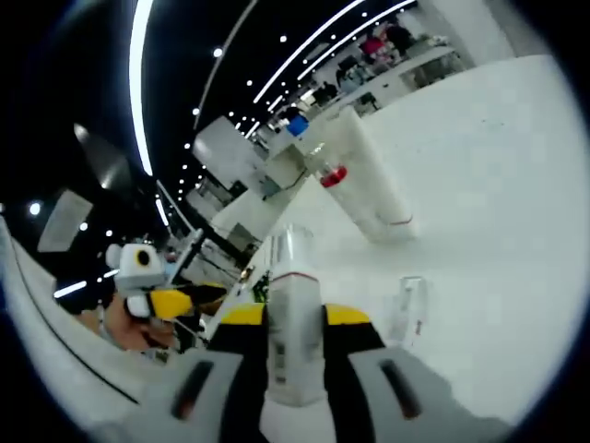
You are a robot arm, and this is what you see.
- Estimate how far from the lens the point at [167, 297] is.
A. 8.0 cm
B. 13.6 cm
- B. 13.6 cm
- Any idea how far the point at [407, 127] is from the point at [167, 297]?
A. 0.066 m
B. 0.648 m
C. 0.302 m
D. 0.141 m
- B. 0.648 m
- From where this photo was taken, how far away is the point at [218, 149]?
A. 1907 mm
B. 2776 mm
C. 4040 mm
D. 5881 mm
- C. 4040 mm
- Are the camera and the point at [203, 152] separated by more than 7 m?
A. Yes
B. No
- B. No
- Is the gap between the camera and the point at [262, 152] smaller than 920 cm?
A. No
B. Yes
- B. Yes
